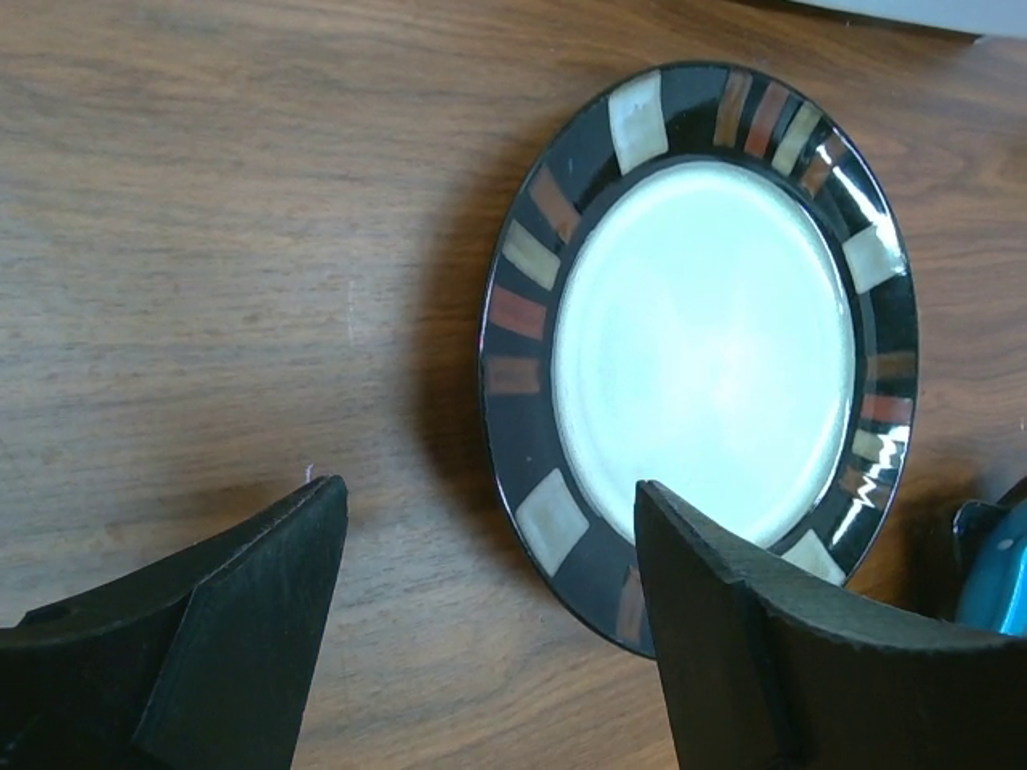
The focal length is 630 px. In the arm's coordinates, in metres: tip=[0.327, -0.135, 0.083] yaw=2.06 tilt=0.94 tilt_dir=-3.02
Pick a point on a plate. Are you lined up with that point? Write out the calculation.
Plate: pixel (700, 313)
Where the gripper would land if lowered vertically: (404, 465)
Error right in the image ≈ 0.114 m
Error up in the image ≈ 0.056 m
Image right, in the arm's axes = (cos(yaw), sin(yaw)) = (cos(2.06), sin(2.06)) = (-0.470, 0.883)
Image up, in the arm's axes = (-sin(yaw), cos(yaw)) = (-0.883, -0.470)
Move = error right × image right + error up × image up = 0.114 × (-0.470, 0.883) + 0.056 × (-0.883, -0.470) = (-0.103, 0.074) m
Target = tip + move = (0.327, -0.135) + (-0.103, 0.074) = (0.224, -0.061) m
Length of the move = √((-0.103)² + 0.074²) = 0.127 m
Lined up (within 0.02 m)? 0.127 ≥ 0.02, so no
